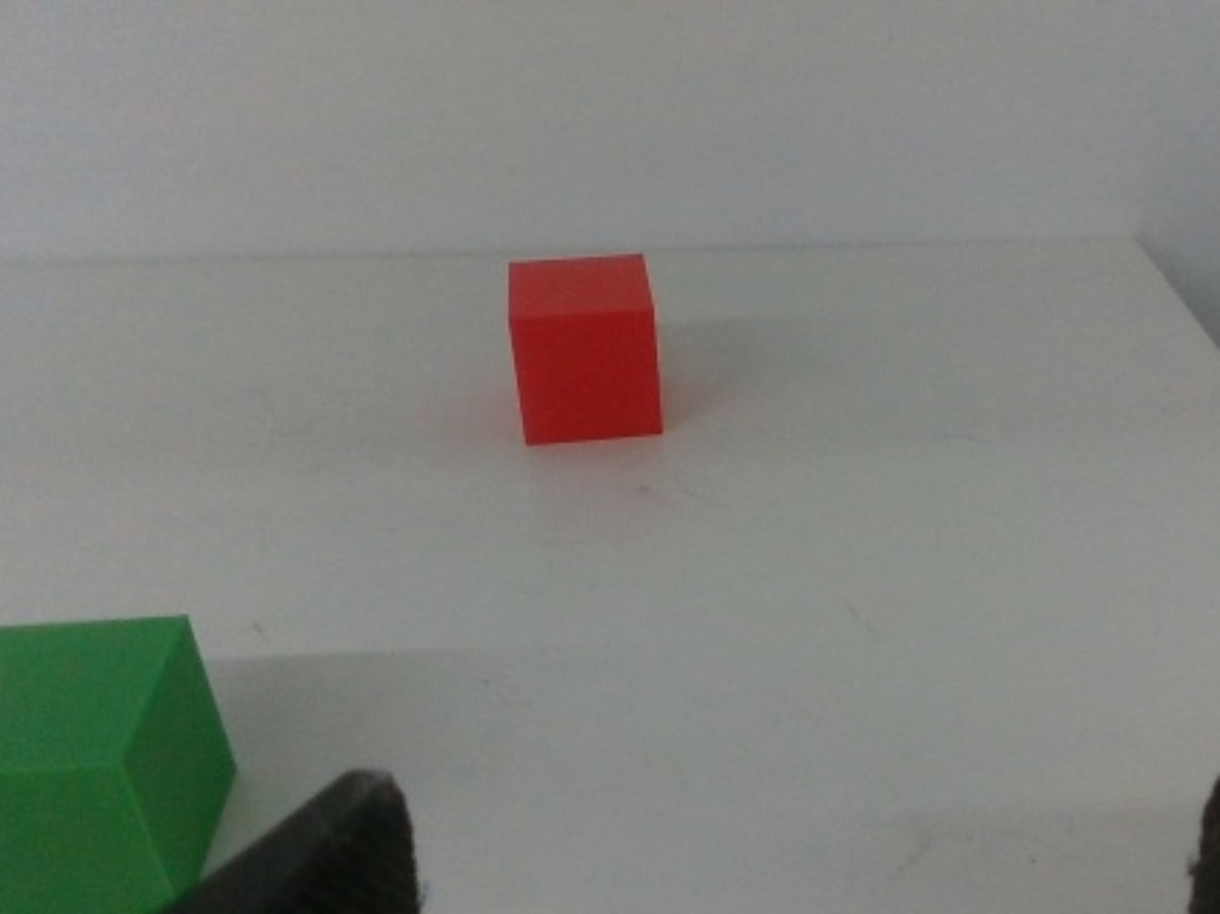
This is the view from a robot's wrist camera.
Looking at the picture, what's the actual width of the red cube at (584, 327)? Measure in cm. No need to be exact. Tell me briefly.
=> About 5 cm, judging by the image.
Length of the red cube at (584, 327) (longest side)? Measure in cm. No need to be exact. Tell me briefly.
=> Looks like 7 cm.
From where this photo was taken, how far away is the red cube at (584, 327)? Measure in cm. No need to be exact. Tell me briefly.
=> Roughly 46 cm from the viewpoint.
